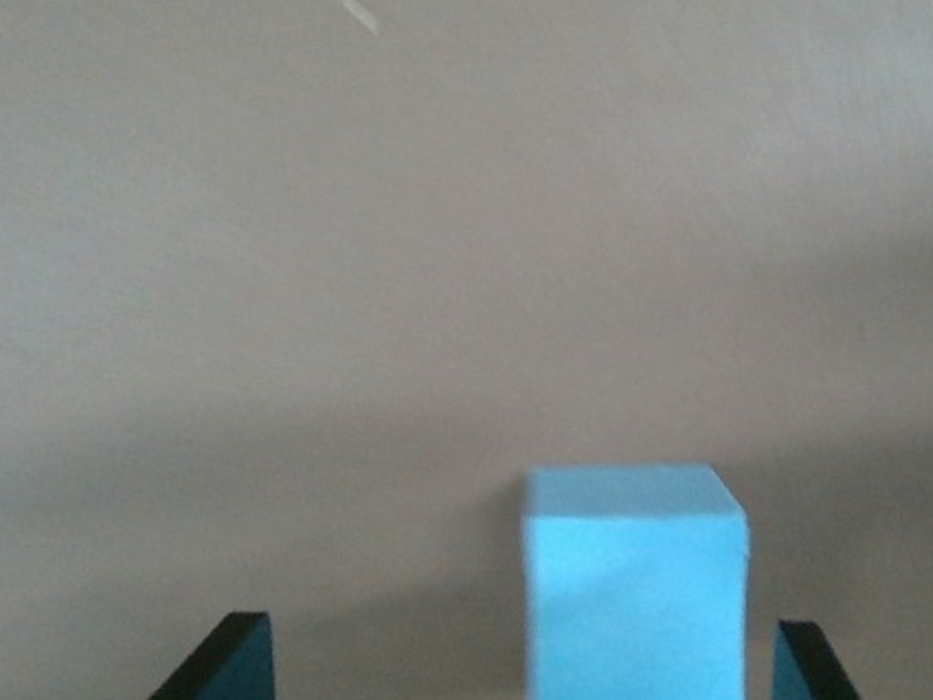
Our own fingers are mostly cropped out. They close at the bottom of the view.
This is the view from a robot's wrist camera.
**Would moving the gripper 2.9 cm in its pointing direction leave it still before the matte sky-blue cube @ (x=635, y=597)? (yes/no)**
yes

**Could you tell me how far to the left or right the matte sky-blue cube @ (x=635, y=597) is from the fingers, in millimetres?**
right by 26 mm

